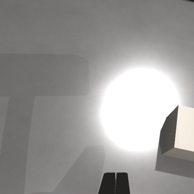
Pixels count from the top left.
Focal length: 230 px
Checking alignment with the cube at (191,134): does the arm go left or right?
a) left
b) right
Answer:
b)
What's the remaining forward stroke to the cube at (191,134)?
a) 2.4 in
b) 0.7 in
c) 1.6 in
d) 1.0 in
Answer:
a)
